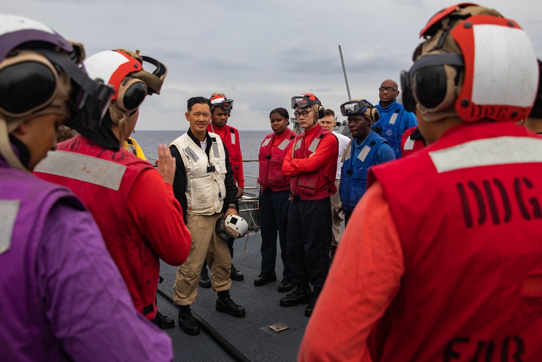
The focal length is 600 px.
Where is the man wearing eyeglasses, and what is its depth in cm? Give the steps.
Position in the image: (309, 202)
Opposite edges: (308, 316), (313, 95)
Size in the image = √((313 - 308)² + (316 - 95)²) = 221 px
Real size ≈ 178.5 cm
Depth = focal length · real size / size in the image = 600 · 178.5 / 221 = 484.6 cm
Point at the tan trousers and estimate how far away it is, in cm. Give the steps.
Position in the image: (198, 257)
Opposite edges: (192, 303), (213, 215)
Size in the image = √((213 - 192)² + (303 - 215)²) = 90 px
Real size ≈ 67.3 cm
Depth = focal length · real size / size in the image = 600 · 67.3 / 90 = 448.7 cm
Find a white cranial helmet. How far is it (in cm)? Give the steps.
Position in the image: (231, 227)
Opposite edges: (214, 227), (247, 227)
Size in the image = 247 - 214 = 33 px
Real size ≈ 24.5 cm
Depth = focal length · real size / size in the image = 600 · 24.5 / 33 = 445.5 cm
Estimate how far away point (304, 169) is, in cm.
476.6
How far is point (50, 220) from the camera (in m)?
2.083
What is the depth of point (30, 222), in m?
2.051
